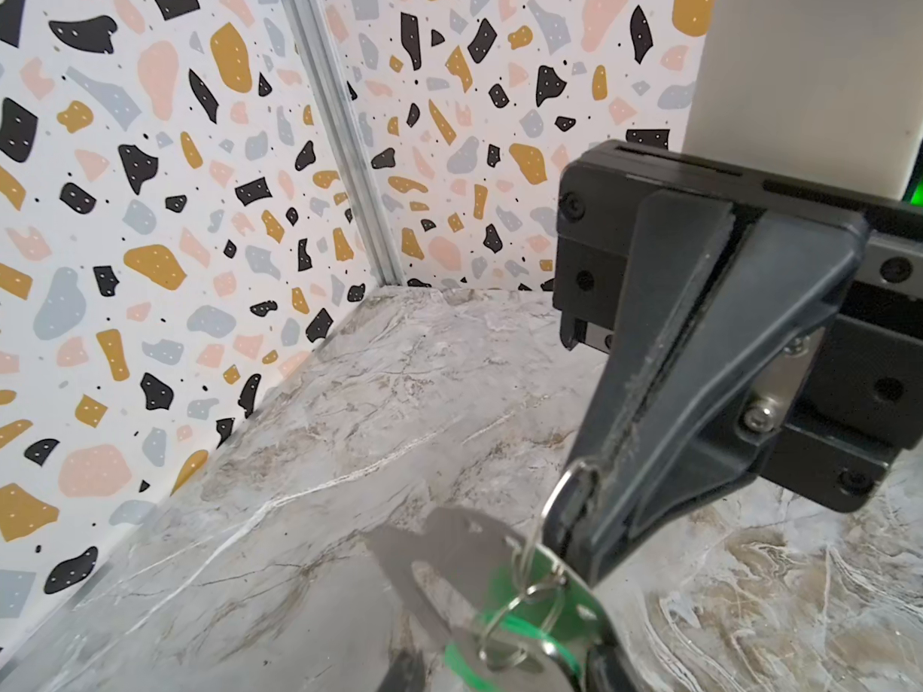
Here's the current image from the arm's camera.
Prompt: How far off is the green key @ (x=543, y=605) from whoever took this picture? Don't use digits.
Response: nine centimetres

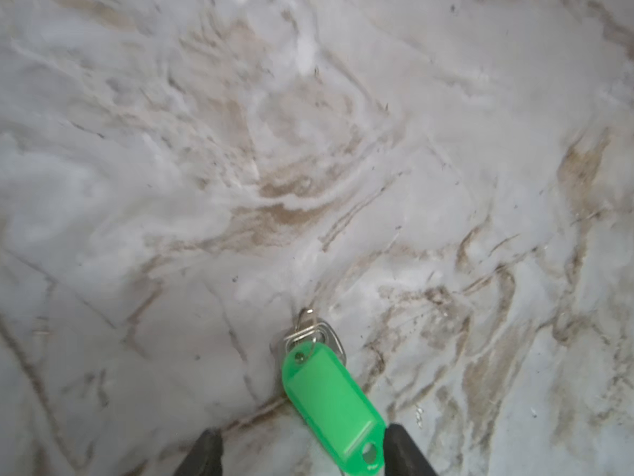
Prompt: How far off is the green key @ (x=330, y=408) from whoever took this picture? Don't use digits.
Response: thirteen centimetres

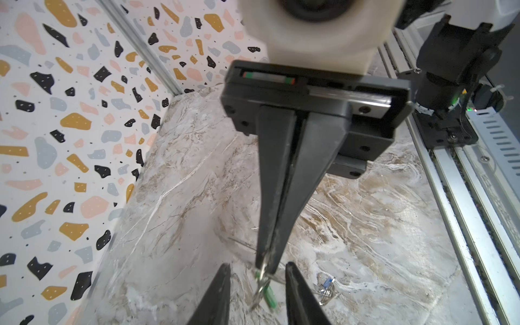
Prompt: How far off is the blue key @ (x=328, y=282) from whoever took this picture? Don't use digits.
Response: twenty-nine centimetres

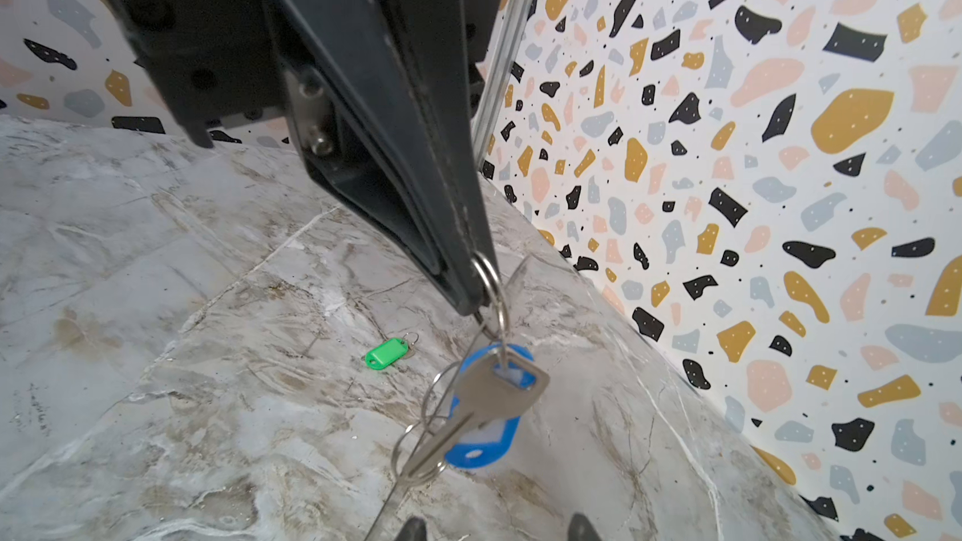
Prompt: How far off is the green tag @ (x=387, y=352) from whoever took this picture? Don't use digits.
Response: thirty-eight centimetres

